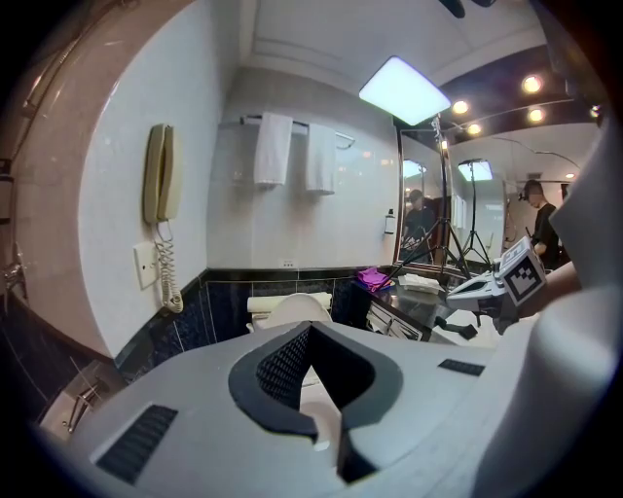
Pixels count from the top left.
[request] For the spot at pixel x=300, y=257 and the spot at pixel x=180, y=169, which is farther from the camera? Answer in a sentence.
[reply] Of the spot at pixel x=300, y=257 and the spot at pixel x=180, y=169, the camera is farther from the spot at pixel x=300, y=257.
[request] From the camera's point of view, is the spot at pixel x=370, y=165 or the spot at pixel x=279, y=215 farther away? Answer in a sentence.
[reply] Ranking the spot at pixel x=279, y=215 and the spot at pixel x=370, y=165 by depth, the farther comes out as the spot at pixel x=370, y=165.
[request] farther from camera: the spot at pixel x=290, y=124 or the spot at pixel x=404, y=258? Answer in a sentence.
[reply] Of the spot at pixel x=290, y=124 and the spot at pixel x=404, y=258, the one sitting further away is the spot at pixel x=404, y=258.
[request] I want to know how far the spot at pixel x=242, y=304 is from the camera. Report lengths in mm. Answer in a sentence.
[reply] The distance from the camera to the spot at pixel x=242, y=304 comes out to 705 mm.
[request] Now find how far the spot at pixel x=242, y=304 is from the spot at pixel x=180, y=169. Report lengths in mm. Answer in a sentence.
[reply] The spot at pixel x=242, y=304 lies at a distance from the spot at pixel x=180, y=169 of about 666 mm.
